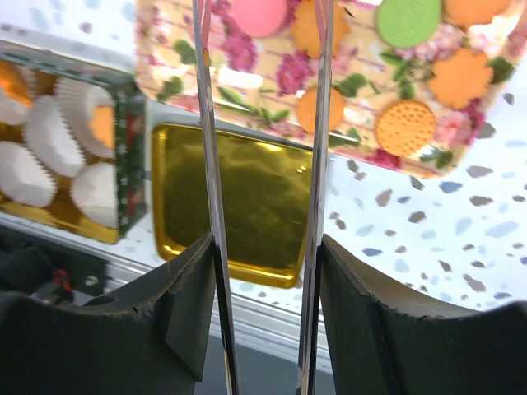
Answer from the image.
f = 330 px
If you faced the camera, which of your ears, right or left, would be nearer to the orange cookie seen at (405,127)? Answer: left
Should the gripper head right in the camera's view if it wants to get sideways closer to the orange cookie? Answer: yes
